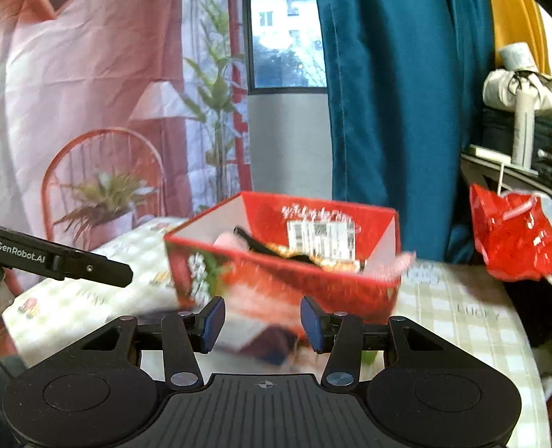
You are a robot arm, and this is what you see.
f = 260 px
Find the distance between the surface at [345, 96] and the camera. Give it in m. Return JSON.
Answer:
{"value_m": 0.490}
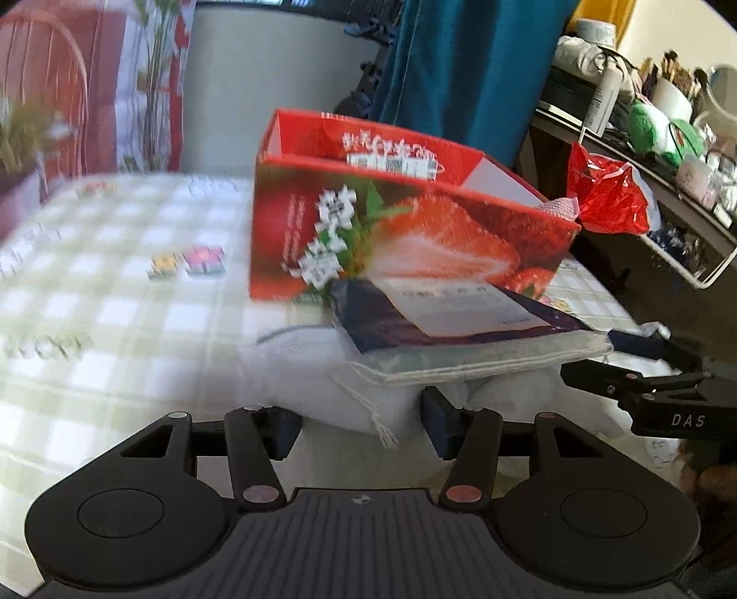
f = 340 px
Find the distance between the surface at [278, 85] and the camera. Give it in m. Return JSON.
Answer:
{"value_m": 1.606}
